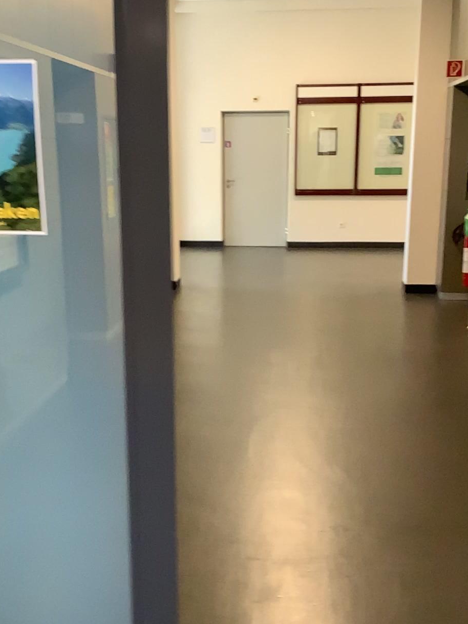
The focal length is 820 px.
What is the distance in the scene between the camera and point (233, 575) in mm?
3016

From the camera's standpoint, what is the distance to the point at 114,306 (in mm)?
1431

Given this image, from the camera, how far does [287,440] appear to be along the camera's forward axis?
4333 mm

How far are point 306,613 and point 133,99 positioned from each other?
201cm

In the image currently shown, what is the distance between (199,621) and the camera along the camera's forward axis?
272 centimetres

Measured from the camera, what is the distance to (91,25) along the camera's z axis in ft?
4.51

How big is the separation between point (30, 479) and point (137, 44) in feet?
2.72

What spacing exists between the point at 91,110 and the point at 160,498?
699 mm

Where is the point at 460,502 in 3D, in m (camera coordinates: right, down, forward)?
(1.00, 0.85, 3.63)

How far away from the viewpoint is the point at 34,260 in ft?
4.85

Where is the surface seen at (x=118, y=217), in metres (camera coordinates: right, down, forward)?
(-0.19, -0.16, 1.38)

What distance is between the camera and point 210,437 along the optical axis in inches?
172

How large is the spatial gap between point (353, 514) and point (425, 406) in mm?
1564

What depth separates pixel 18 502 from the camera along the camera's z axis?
5.20 feet

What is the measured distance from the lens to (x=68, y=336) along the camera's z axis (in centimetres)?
150

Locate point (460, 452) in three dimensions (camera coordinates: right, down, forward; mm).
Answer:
(1168, 725, 4226)
